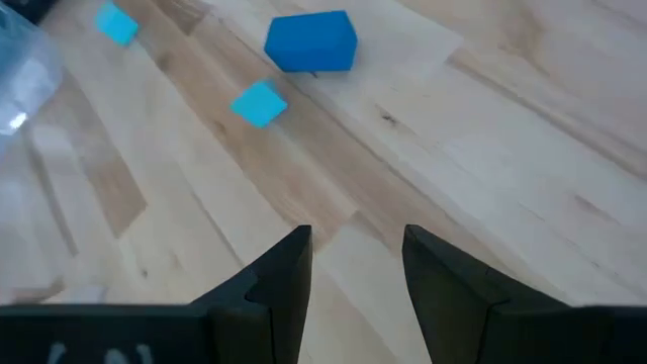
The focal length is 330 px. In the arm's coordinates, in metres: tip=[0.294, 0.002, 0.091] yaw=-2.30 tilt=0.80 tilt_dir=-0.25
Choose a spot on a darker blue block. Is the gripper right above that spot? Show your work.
Darker blue block: pixel (310, 44)
Going straight down, the gripper lands at: (417, 264)
Offset right in the picture ≈ -0.055 m
Offset up in the picture ≈ 0.150 m
Picture right, in the arm's axes = (cos(yaw), sin(yaw)) = (cos(-2.30), sin(-2.30)) = (-0.666, -0.746)
Picture up, in the arm's axes = (-sin(yaw), cos(yaw)) = (0.746, -0.666)
Move = offset right × picture right + offset up × picture up = -0.055 × (-0.666, -0.746) + 0.150 × (0.746, -0.666) = (0.149, -0.059) m
Target = tip + move = (0.294, 0.002) + (0.149, -0.059) = (0.443, -0.057) m
Distance to move = √(0.149² + (-0.059)²) = 0.160 m
Lined up (within 0.02 m)? 0.160 ≥ 0.02, so no
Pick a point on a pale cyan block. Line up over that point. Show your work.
Pale cyan block: pixel (259, 105)
Going straight down, the gripper lands at: (417, 264)
Offset right in the picture ≈ -0.102 m
Offset up in the picture ≈ 0.117 m
Picture right, in the arm's axes = (cos(yaw), sin(yaw)) = (cos(-2.30), sin(-2.30)) = (-0.666, -0.746)
Picture up, in the arm's axes = (-sin(yaw), cos(yaw)) = (0.746, -0.666)
Move = offset right × picture right + offset up × picture up = -0.102 × (-0.666, -0.746) + 0.117 × (0.746, -0.666) = (0.155, -0.002) m
Target = tip + move = (0.294, 0.002) + (0.155, -0.002) = (0.449, 0.000) m
Distance to move = √(0.155² + (-0.002)²) = 0.155 m
Lined up already (within 0.02 m)? 0.155 ≥ 0.02, so no
